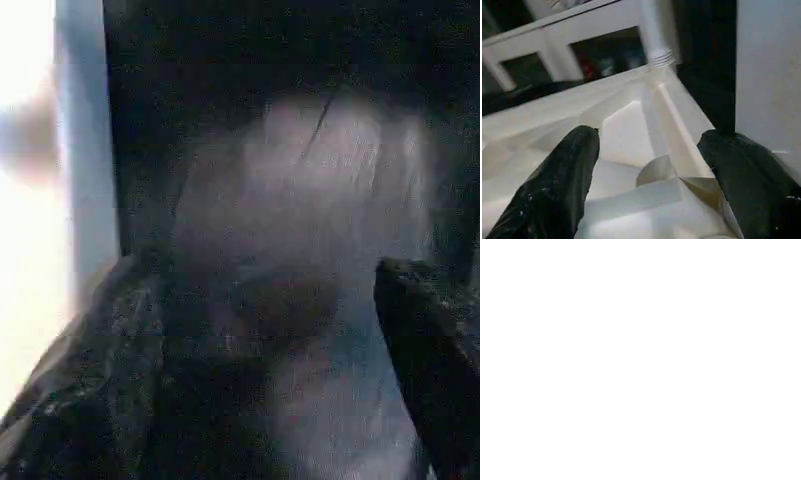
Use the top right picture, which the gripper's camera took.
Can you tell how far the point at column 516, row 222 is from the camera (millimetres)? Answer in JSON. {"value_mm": 52}
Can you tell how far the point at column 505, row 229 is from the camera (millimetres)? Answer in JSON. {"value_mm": 51}
